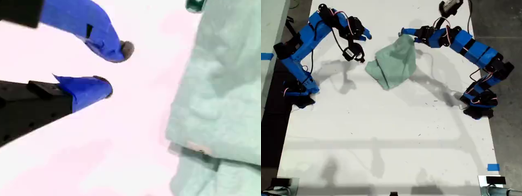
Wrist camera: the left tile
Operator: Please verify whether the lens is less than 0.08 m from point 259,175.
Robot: no
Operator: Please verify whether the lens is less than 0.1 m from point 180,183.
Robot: no
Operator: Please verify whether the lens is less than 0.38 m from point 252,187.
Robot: yes
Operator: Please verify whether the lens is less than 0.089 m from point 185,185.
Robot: no
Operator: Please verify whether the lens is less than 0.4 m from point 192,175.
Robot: yes
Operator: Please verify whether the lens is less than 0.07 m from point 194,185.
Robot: no
